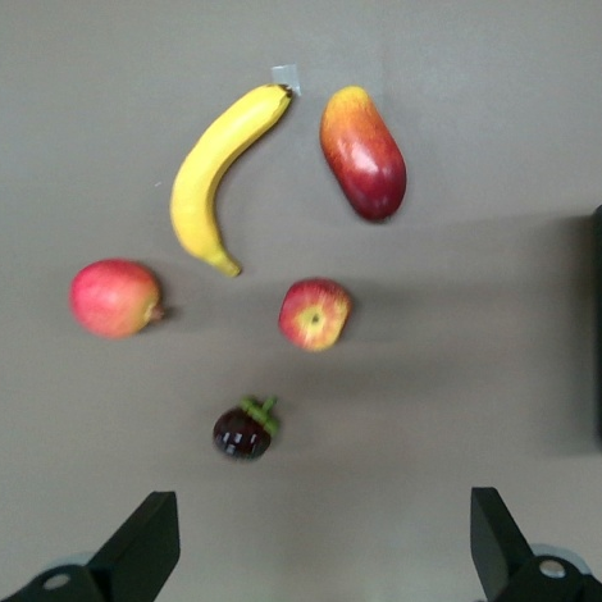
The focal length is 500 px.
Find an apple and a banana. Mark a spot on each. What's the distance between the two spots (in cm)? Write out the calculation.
Apple: pixel (317, 306), depth ≈ 46.6 cm
Banana: pixel (256, 112), depth ≈ 44.9 cm
Offset in the image plane ≈ 18.4 cm
Depth offset = 46.6 - 44.9 = 1.7 cm
Total distance = sqrt(offset in the image plane^2 + depth offset^2) = sqrt(18.4^2 + 1.7^2) = 18.5 cm
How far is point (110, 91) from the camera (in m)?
0.474
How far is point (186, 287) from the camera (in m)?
0.525
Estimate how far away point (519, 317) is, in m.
0.529
